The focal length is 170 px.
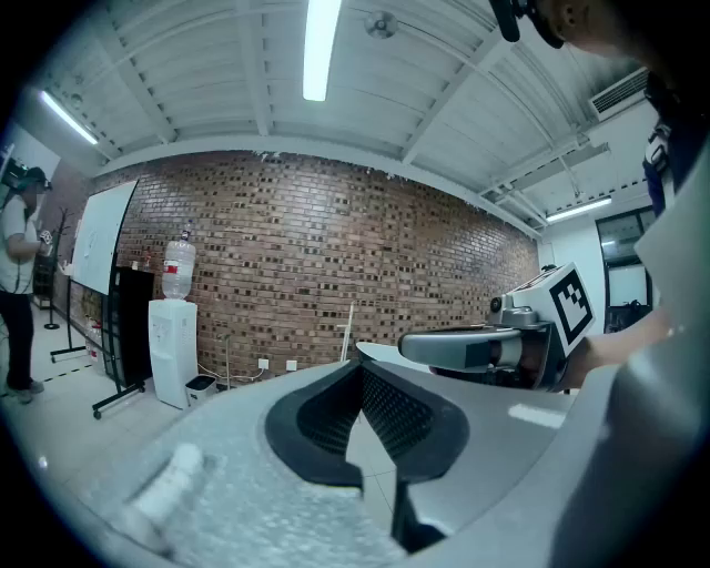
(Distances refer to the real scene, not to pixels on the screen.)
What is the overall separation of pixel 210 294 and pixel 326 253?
111.3 centimetres

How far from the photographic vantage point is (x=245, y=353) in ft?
4.063

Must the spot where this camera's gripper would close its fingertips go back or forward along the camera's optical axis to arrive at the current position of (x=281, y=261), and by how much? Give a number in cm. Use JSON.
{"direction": "forward", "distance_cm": 126.1}

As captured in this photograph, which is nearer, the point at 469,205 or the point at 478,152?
the point at 478,152

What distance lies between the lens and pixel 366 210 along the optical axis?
159.4 centimetres

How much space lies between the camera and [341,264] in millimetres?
1497

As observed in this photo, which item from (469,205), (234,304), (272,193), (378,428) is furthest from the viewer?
(469,205)

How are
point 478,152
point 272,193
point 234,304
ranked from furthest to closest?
1. point 478,152
2. point 272,193
3. point 234,304

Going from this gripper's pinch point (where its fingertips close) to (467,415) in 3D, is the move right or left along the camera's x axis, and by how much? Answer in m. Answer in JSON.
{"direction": "right", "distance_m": 0.031}

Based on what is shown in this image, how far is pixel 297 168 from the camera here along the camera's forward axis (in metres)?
1.451

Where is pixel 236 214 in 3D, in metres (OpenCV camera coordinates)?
(-1.096, -0.609, 1.289)

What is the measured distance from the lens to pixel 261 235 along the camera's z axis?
4.393ft

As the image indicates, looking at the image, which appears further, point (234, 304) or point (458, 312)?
point (458, 312)

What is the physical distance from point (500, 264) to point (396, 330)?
1.999 metres

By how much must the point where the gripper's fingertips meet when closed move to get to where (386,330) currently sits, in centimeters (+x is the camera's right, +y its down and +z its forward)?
(27.9, 41.7, 144.7)

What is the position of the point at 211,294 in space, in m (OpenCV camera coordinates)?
(-1.268, 0.119, 1.197)

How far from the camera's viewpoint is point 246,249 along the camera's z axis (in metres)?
1.302

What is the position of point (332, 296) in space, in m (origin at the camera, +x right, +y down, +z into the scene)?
(-0.214, 0.139, 1.458)

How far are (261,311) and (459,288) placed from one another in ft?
6.919

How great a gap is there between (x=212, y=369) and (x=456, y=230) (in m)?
3.031

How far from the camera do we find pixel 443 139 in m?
1.488

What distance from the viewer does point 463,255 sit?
1.871 meters

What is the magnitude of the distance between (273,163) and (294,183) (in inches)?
13.70

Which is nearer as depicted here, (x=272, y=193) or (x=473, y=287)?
(x=272, y=193)

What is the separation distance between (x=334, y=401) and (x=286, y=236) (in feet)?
4.991

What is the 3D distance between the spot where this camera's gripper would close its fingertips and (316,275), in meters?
1.379

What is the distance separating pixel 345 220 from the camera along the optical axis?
60.46 inches
